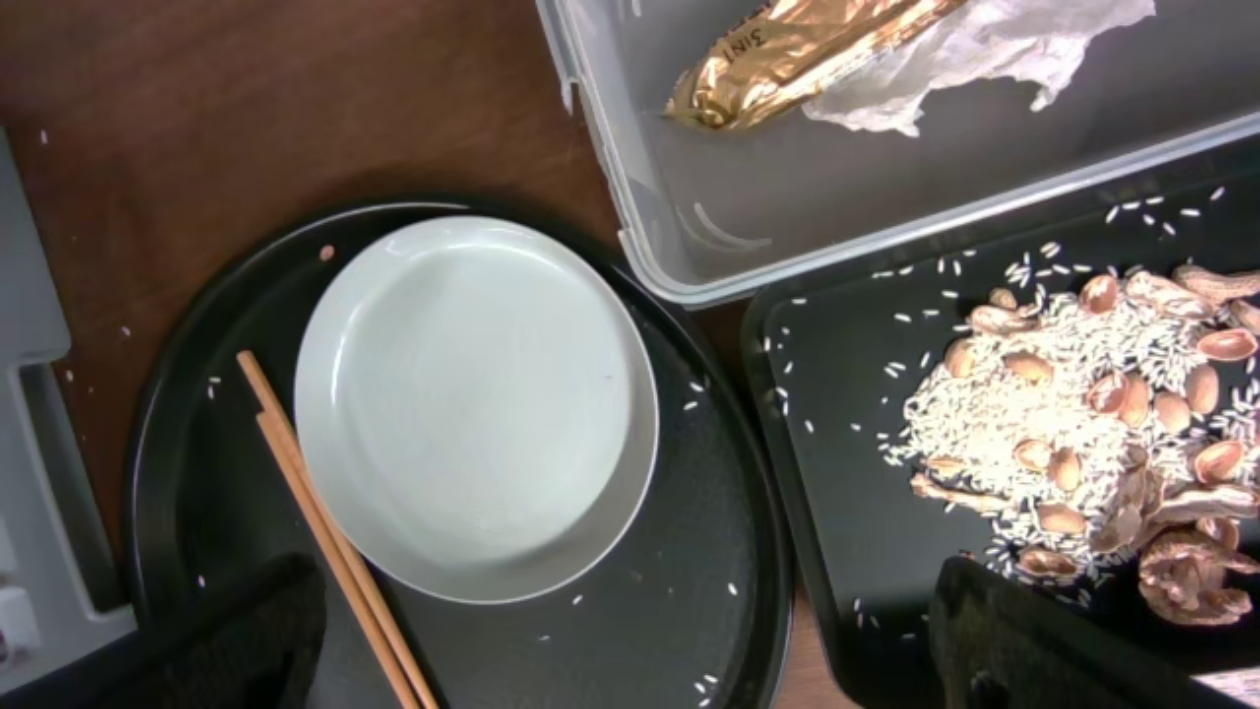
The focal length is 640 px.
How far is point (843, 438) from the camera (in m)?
0.289
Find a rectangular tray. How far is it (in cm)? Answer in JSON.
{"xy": [877, 538], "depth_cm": 29.0}
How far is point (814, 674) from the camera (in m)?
0.296
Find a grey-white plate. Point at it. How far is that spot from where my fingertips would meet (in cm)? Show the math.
Where the fingertips would meet: pixel (623, 587), depth ≈ 9.5 cm
Grey-white plate: pixel (475, 392), depth ≈ 32.2 cm
Forward = object depth - fingertip depth = 32.2 - 9.5 = 22.7 cm
Right of the fingertips ≈ -7.5 cm
Down from the fingertips ≈ -1.5 cm
Straight-line distance = sqrt(forward^2 + right^2 + down^2) = sqrt(22.7^2 + (-7.5)^2 + (-1.5)^2) = 24.0 cm
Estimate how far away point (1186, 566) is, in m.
0.255
